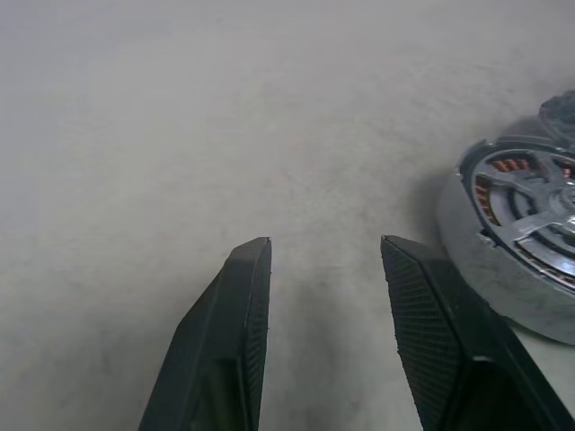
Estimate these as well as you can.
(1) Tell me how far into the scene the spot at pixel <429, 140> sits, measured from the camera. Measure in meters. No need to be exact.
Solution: 0.19m, roughly.
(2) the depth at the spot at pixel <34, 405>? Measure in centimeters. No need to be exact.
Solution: Looks like 10cm.
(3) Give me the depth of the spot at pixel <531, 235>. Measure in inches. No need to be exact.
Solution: Looks like 5in.
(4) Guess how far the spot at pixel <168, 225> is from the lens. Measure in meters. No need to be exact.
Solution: I'd say 0.14m.
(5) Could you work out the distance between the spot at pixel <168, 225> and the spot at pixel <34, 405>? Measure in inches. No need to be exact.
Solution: approx 3in
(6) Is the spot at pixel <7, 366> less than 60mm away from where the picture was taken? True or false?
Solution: False
